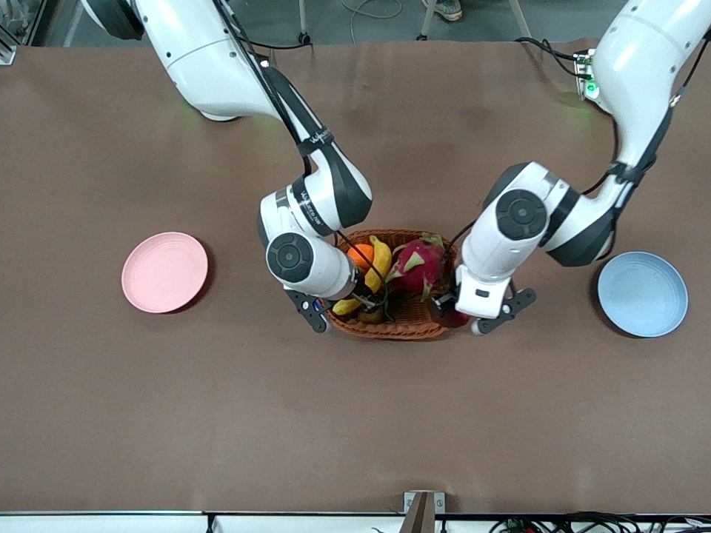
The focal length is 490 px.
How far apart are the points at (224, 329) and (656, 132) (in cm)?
93.3
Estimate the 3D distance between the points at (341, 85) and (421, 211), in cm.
44.6
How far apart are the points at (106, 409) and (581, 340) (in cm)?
103.3
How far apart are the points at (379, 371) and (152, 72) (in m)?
1.049
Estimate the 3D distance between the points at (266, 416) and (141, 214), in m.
0.598
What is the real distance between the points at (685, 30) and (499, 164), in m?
0.649
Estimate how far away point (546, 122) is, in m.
1.277
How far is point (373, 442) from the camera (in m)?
1.009
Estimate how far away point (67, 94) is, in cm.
133.5
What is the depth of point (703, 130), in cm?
126.1
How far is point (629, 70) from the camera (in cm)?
61.7
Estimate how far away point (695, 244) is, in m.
1.148
